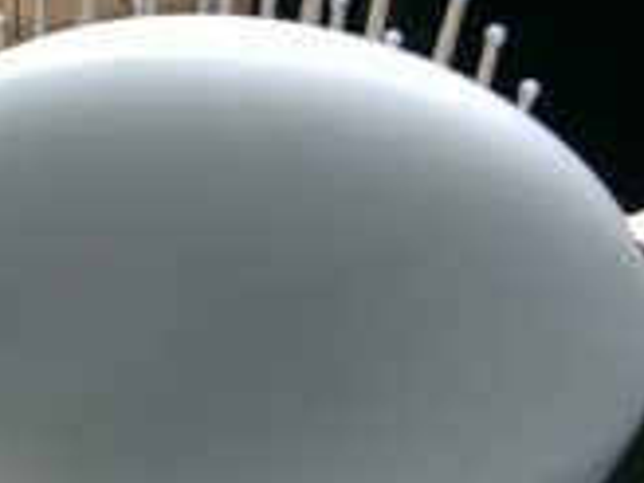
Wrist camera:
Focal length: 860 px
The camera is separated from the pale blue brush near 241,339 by 71 mm.
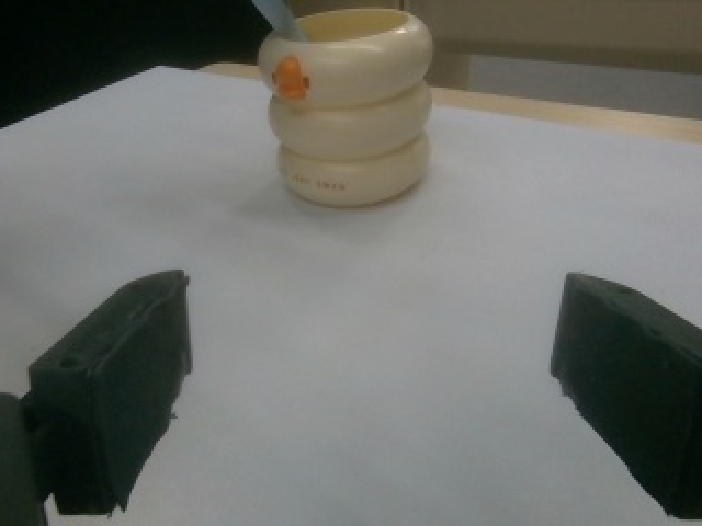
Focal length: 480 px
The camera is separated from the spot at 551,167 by 334 mm.
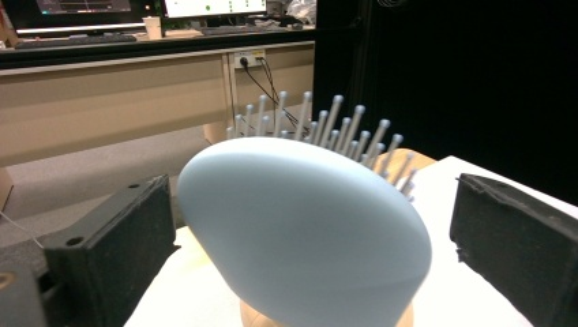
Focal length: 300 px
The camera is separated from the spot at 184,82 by 1481 mm.
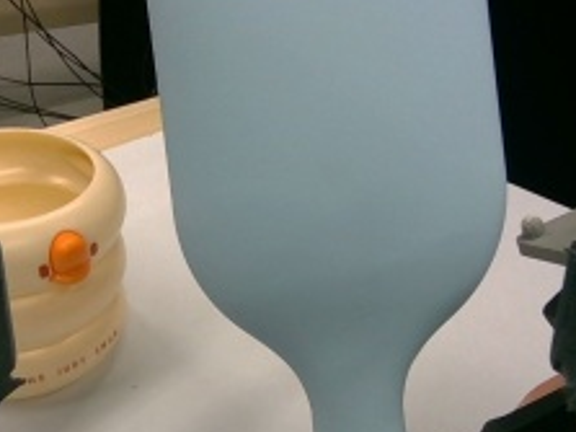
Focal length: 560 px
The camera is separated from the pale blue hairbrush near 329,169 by 110 mm.
